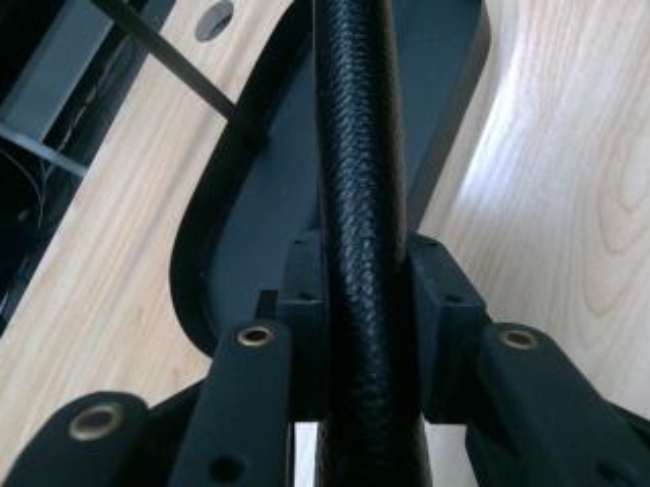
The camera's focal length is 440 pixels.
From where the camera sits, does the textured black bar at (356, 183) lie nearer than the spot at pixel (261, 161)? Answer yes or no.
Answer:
yes
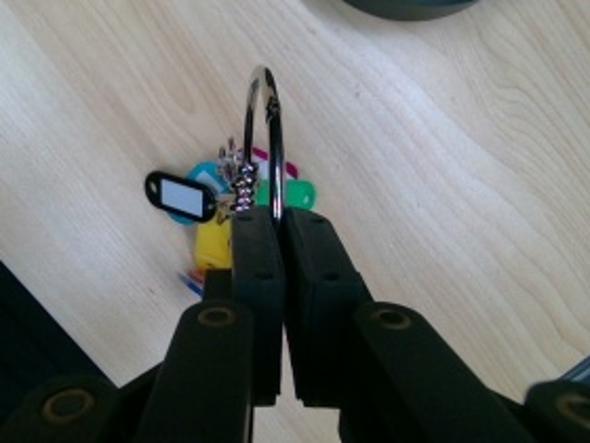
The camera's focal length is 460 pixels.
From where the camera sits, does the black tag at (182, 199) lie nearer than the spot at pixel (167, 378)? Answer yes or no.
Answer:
no
